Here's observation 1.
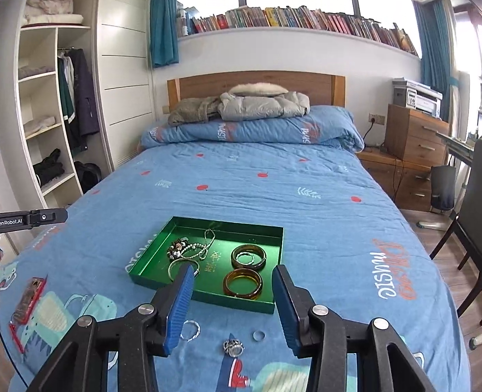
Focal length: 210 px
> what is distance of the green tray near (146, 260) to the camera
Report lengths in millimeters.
434
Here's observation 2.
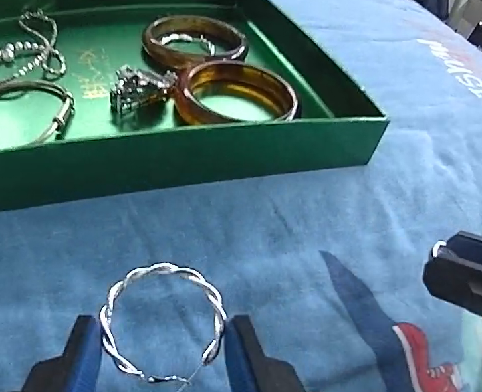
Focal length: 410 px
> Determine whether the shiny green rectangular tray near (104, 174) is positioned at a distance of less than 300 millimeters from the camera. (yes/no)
yes
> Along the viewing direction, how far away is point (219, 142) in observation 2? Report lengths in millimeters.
184
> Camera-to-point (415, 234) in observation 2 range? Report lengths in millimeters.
212
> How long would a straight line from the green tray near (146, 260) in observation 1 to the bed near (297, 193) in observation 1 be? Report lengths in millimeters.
540
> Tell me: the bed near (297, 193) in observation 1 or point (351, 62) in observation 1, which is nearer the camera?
bed near (297, 193) in observation 1
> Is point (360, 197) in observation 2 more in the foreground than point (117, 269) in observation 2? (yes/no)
no
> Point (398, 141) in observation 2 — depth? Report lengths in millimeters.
269
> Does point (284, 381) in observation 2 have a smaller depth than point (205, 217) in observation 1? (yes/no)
yes
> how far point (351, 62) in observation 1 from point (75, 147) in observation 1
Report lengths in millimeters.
2281
